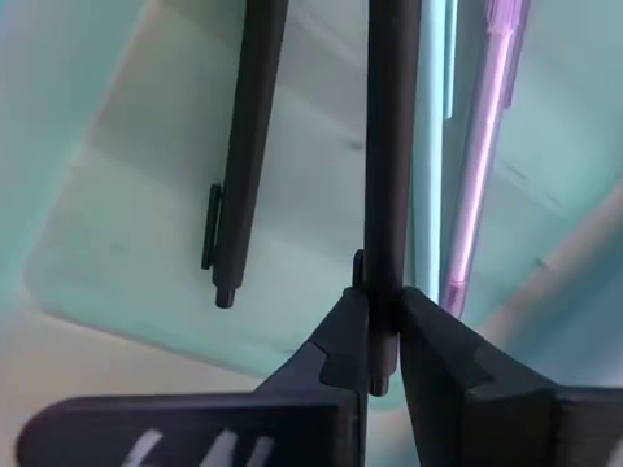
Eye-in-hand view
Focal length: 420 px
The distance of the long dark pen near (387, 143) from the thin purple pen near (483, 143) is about 2.5 inches.
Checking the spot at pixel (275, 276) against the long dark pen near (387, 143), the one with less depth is the long dark pen near (387, 143).
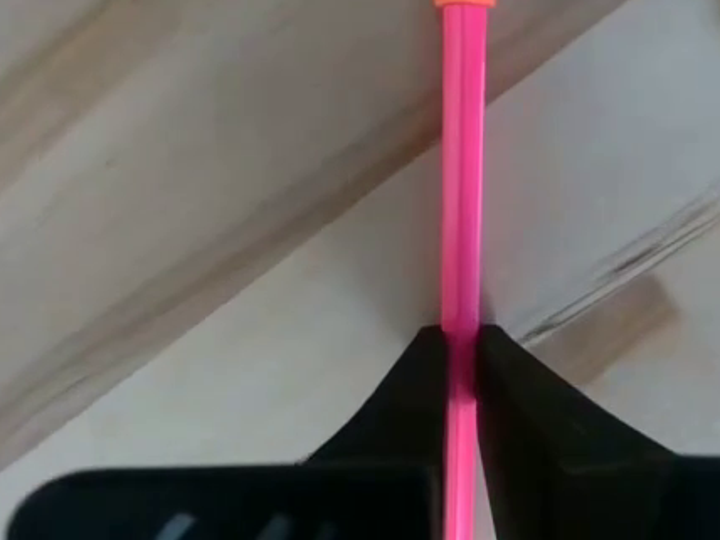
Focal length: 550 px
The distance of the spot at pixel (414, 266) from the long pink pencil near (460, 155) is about 0.9 inches.
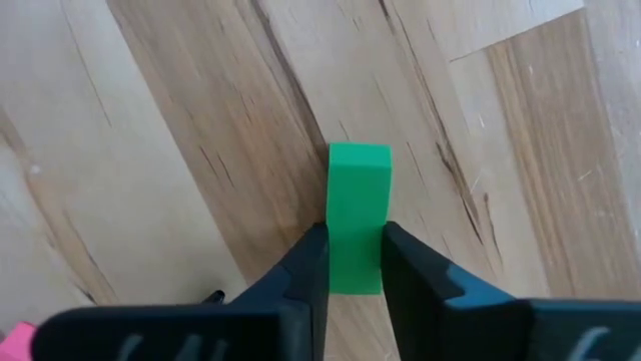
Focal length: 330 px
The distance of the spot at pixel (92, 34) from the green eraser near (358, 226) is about 3.3 inches.
